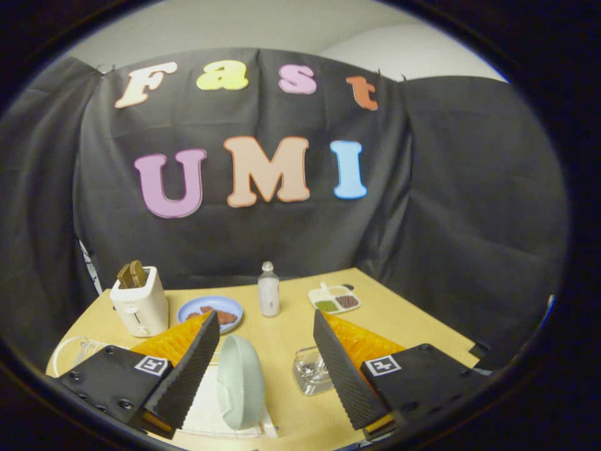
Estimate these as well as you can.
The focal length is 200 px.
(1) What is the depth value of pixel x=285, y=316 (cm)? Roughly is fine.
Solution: 59 cm
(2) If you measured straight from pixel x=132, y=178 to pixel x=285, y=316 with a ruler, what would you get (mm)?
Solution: 828 mm
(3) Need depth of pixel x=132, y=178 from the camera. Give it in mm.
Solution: 587 mm
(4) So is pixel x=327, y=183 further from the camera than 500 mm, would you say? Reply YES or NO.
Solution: YES
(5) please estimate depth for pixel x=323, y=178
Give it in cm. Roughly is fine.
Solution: 98 cm
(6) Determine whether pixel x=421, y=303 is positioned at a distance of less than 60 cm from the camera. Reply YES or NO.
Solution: NO
